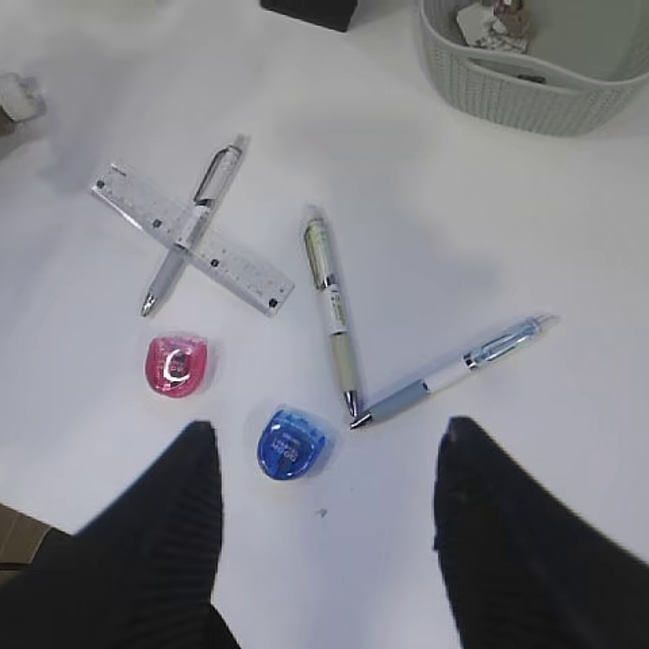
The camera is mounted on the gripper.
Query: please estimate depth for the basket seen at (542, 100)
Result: 409 mm
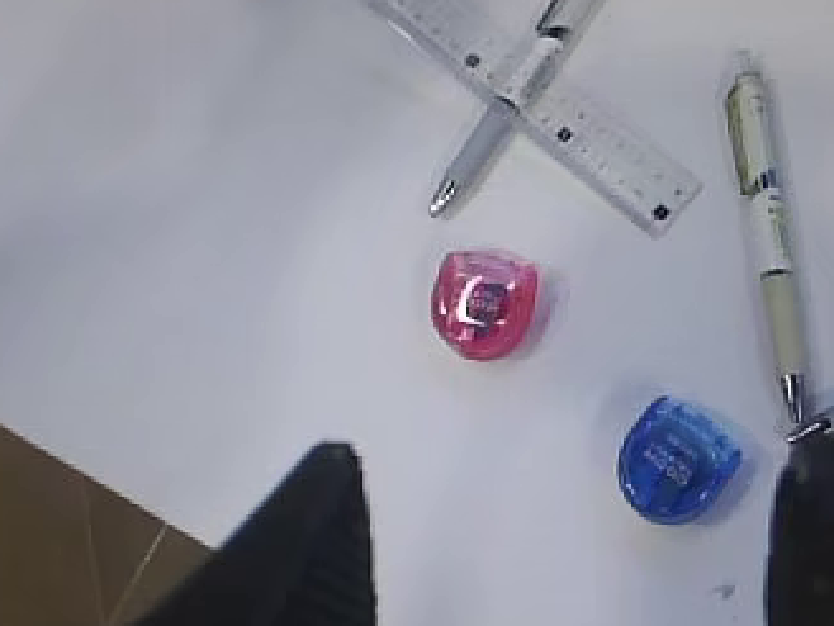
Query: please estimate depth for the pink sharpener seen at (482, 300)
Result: 462 mm
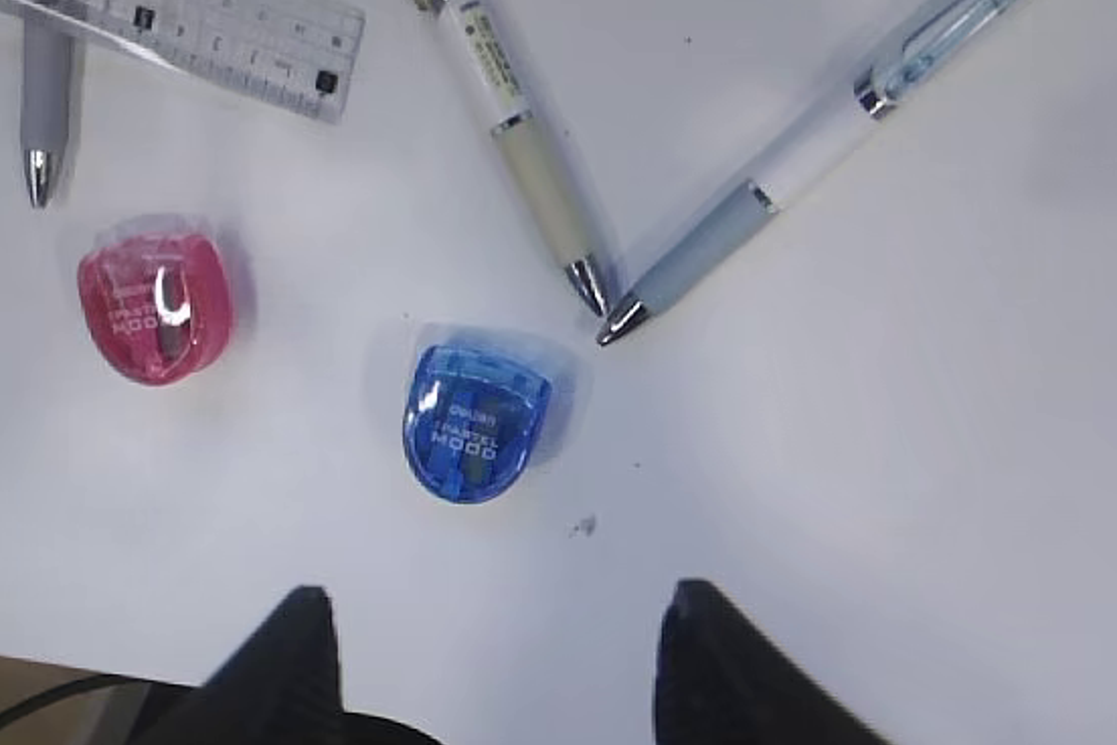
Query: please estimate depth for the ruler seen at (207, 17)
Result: 265 mm
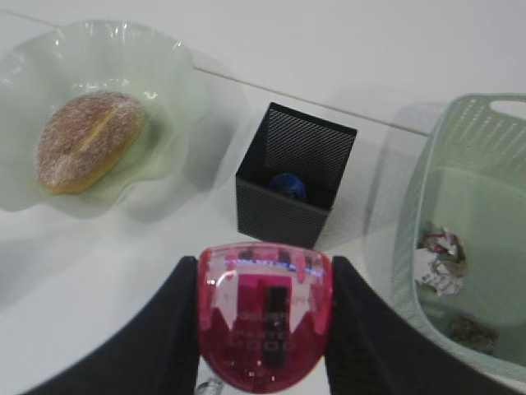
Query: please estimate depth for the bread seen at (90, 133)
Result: 352 mm
